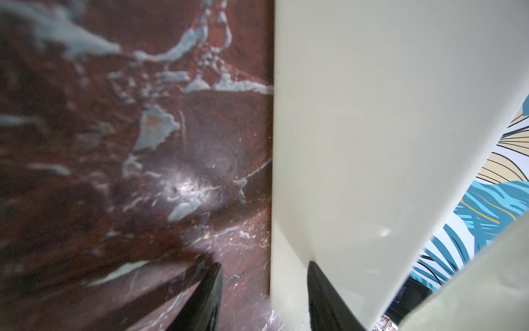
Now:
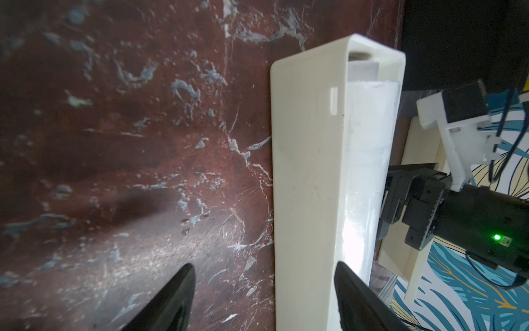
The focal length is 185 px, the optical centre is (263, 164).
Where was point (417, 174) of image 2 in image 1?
out of view
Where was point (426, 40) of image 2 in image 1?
out of view
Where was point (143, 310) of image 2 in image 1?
on the gripper
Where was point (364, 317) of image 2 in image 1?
on the gripper
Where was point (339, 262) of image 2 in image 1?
on the gripper
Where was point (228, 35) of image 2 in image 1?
out of view
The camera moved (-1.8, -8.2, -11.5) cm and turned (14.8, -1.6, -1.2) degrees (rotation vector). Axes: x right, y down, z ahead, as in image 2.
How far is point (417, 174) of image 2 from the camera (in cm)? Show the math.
Same point in image 1: out of view, so can't triangulate
Depth by eye ≈ 17.6 cm
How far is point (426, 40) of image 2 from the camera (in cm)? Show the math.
Same point in image 1: out of view, so can't triangulate
Depth by eye ≈ 26.3 cm
